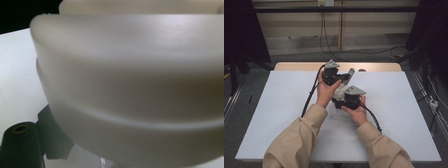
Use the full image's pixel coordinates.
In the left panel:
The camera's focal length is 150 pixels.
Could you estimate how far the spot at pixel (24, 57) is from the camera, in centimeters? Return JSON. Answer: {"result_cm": 27.6}
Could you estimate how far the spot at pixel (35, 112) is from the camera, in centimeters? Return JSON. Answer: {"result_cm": 17.4}
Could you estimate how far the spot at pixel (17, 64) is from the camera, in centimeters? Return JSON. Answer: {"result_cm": 25.7}
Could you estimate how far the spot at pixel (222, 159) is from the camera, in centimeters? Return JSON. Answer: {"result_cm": 12.2}
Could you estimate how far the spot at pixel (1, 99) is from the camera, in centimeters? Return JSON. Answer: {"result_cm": 19.1}
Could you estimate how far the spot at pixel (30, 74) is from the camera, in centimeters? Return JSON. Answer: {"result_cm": 23.3}
